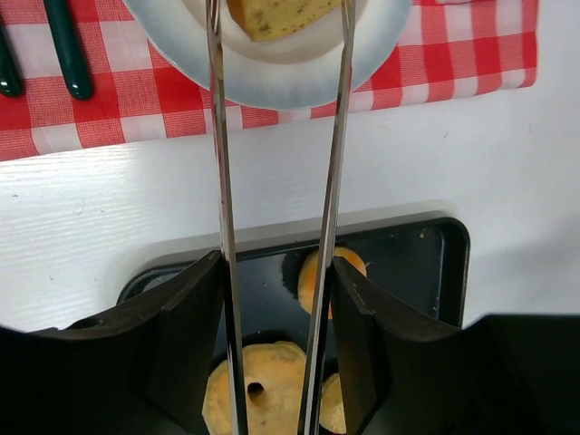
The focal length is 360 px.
Hey, is the hand aimed at the bread at [283, 14] to within about 2 centimetres? Write 1 for yes and 0 for no.
0
After going 6.2 centimetres forward, am I still short of the plate at [300, 77]? Write 1 for yes and 0 for no.
1
Looking at the image, is the plate at [300, 77] situated on the gripper's left or right?
right
